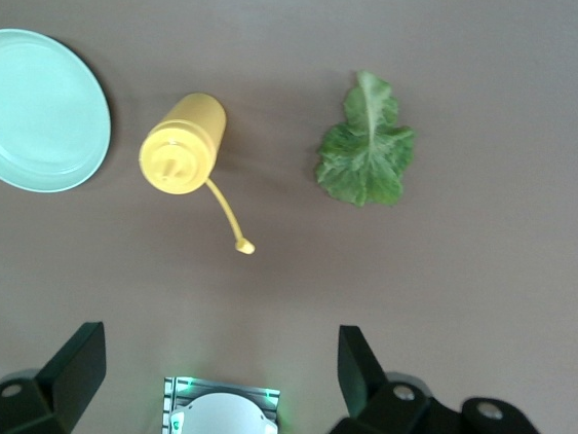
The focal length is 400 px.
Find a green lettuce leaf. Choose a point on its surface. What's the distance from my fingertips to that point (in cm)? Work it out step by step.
Where the fingertips would meet: pixel (225, 334), depth ≈ 16.4 cm
Green lettuce leaf: pixel (364, 151), depth ≈ 48.0 cm
Forward = object depth − fingertip depth = 48.0 − 16.4 = 31.6 cm
Right of the fingertips ≈ 14.7 cm
Down from the fingertips ≈ -10.5 cm
Total distance = √(forward² + right² + down²) = √(31.6² + 14.7² + (-10.5)²) = 36.4 cm
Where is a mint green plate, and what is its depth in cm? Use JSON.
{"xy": [29, 112], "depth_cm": 49.6}
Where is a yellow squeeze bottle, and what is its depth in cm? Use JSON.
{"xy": [178, 155], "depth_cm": 33.3}
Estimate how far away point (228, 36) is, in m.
0.46
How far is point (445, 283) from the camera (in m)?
0.57
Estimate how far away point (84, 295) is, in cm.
61.4
